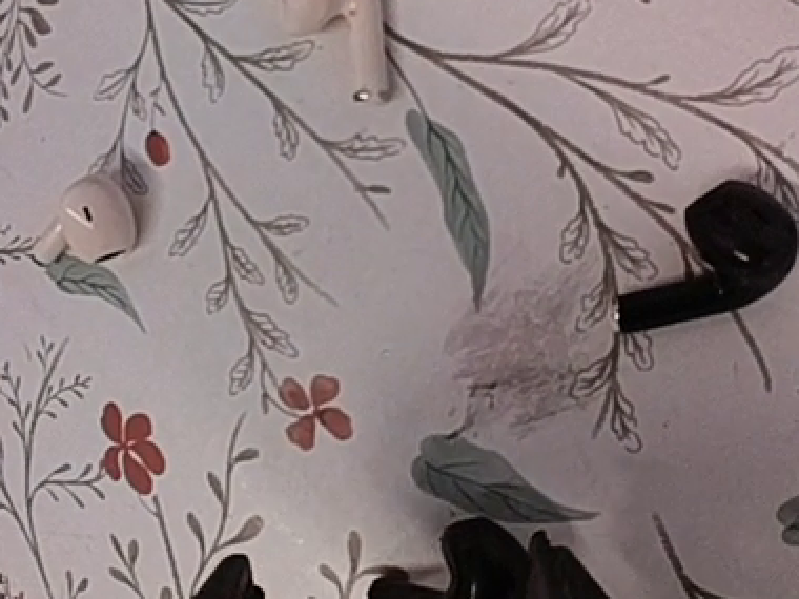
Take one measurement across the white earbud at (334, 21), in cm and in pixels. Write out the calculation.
Physical size ≈ 1.7 cm
Edge pixels: (287, 27), (381, 17)
Apparent size = √((381 - 287)² + (27 - 17)²) = 95 px
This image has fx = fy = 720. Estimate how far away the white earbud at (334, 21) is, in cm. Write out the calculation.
Depth = focal length × physical size / apparent size = 720 × 1.7 / 95 = 12.9 cm
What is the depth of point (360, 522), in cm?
12.2
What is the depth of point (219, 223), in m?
0.137
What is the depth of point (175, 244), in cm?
14.0
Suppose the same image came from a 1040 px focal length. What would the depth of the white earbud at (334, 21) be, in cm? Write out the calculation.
Depth = focal length × physical size / apparent size = 1040 × 1.7 / 95 = 18.6 cm
